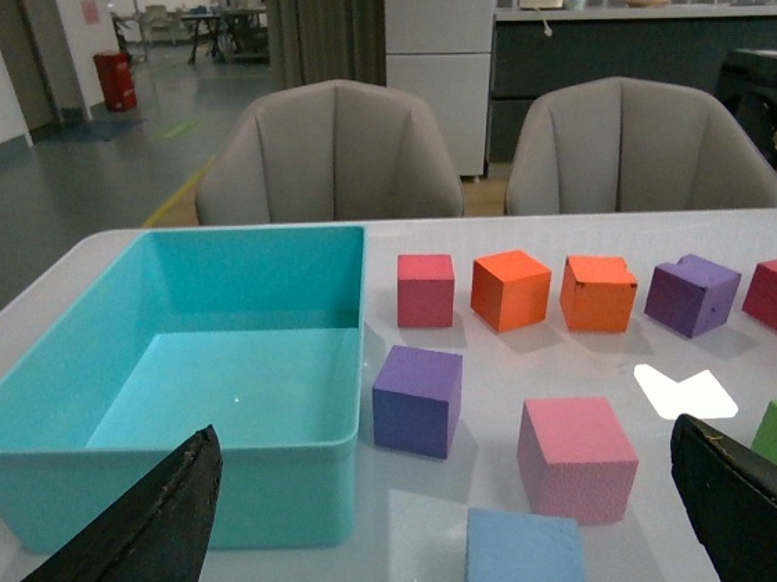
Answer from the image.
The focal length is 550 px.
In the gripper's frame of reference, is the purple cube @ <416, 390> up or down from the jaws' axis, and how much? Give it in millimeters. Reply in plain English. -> For the arm to point straight at the purple cube @ <416, 390>, its up/down shift in the gripper's own frame is 188mm down.
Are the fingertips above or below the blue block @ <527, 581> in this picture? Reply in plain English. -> The fingertips appear above the blue block @ <527, 581> in the picture.
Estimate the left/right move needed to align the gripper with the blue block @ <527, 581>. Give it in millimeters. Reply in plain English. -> Relative to the jaws, the side-to-side position of the blue block @ <527, 581> is 65mm to the right.
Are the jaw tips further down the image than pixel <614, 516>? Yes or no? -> No.
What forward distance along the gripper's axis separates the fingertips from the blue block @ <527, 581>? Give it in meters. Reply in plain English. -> Ignoring sideways offset, the blue block @ <527, 581> is ahead of the fingertips along the tool axis by 0.092m.
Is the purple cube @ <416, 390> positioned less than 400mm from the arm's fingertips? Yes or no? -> yes
